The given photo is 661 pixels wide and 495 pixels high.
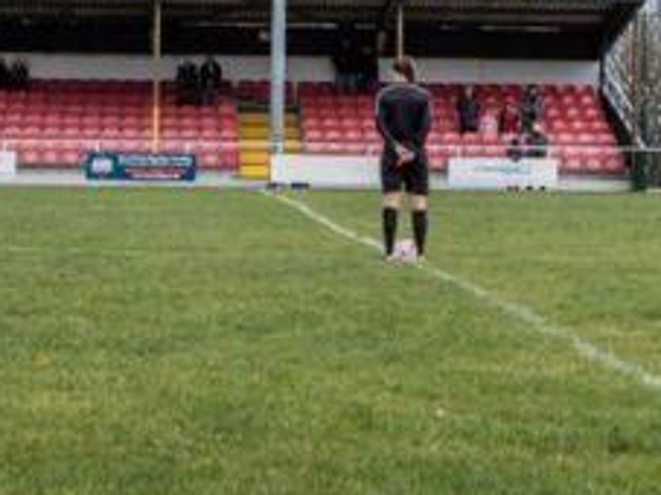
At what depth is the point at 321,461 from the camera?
7.24m

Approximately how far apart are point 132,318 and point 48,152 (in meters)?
35.0

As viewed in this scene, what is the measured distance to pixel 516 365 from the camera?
9893 millimetres

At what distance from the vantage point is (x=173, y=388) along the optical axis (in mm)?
8993

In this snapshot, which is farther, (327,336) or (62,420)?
(327,336)

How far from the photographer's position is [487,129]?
48.7 metres

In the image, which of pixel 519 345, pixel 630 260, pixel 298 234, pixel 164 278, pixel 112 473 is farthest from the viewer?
pixel 298 234

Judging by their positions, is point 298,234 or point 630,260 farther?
point 298,234

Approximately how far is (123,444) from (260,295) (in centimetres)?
588

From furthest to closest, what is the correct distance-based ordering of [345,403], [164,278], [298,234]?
[298,234], [164,278], [345,403]

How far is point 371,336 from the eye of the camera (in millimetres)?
11079

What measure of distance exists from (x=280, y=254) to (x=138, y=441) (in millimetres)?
10205

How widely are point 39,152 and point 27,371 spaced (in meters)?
37.3

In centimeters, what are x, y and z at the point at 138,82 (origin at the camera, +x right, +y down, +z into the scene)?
(-519, -444, 5141)

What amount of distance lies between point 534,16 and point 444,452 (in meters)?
43.5

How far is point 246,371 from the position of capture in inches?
377

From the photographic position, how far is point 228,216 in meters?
26.1

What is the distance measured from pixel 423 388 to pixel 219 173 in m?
36.6

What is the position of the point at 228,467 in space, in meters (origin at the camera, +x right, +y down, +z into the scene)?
(-0.38, 0.81, 7.11)

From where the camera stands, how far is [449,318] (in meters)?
12.1

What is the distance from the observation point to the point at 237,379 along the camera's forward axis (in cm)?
928

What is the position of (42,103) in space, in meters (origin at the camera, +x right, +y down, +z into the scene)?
(-7.50, -3.75, 49.55)
